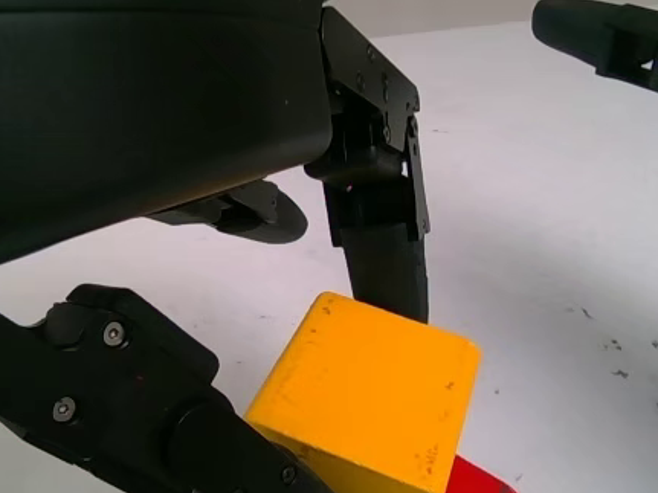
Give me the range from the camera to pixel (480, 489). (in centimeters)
roughly 16.9cm
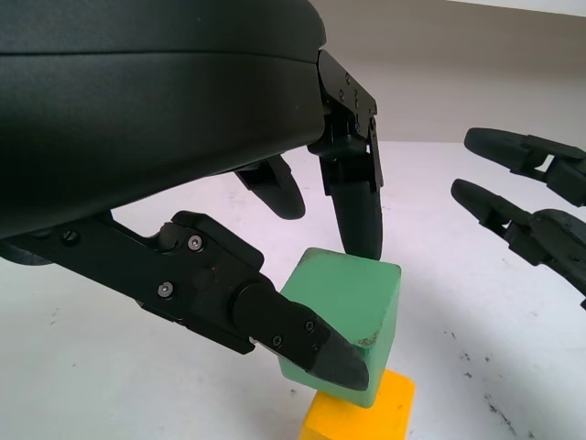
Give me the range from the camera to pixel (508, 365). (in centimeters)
roughly 28.7cm
